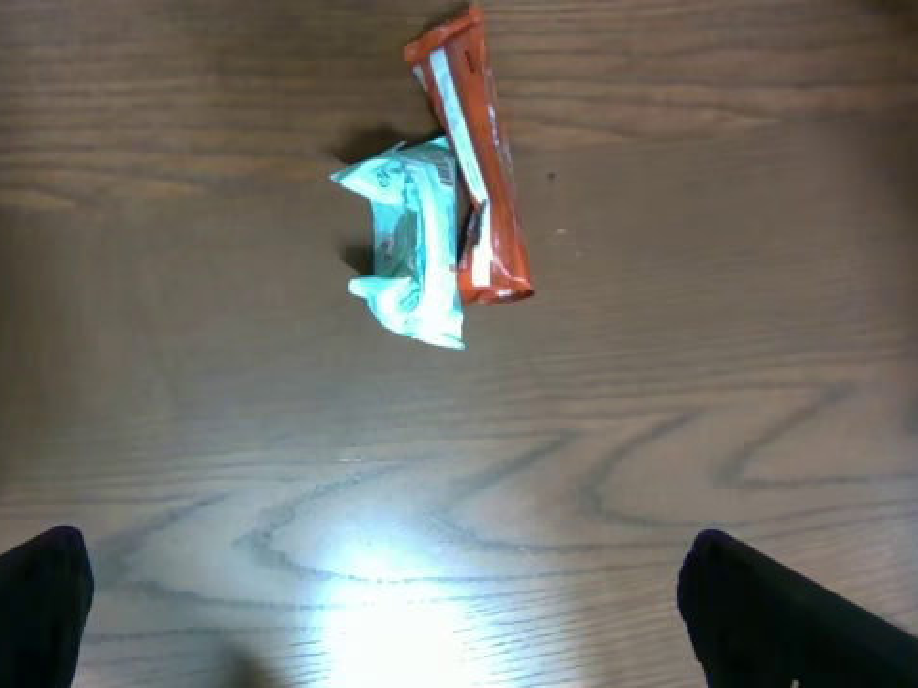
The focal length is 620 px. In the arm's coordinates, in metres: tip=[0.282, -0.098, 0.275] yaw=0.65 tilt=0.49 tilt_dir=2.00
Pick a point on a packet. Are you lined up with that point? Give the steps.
Packet: pixel (404, 178)
Going straight down, the gripper lands at: (323, 412)
Error right in the picture ≈ 0.040 m
Error up in the picture ≈ 0.130 m
Picture right, in the arm's axes = (cos(yaw), sin(yaw)) = (cos(0.65), sin(0.65)) = (0.796, 0.605)
Picture up, in the arm's axes = (-sin(yaw), cos(yaw)) = (-0.605, 0.796)
Move = error right × picture right + error up × picture up = 0.040 × (0.796, 0.605) + 0.130 × (-0.605, 0.796) = (-0.047, 0.128) m
Goal = tip + move = (0.282, -0.098) + (-0.047, 0.128) = (0.235, 0.030) m
Length of the move = √((-0.047)² + 0.128²) = 0.136 m
Lined up (within 0.02 m)? 0.136 ≥ 0.02, so no
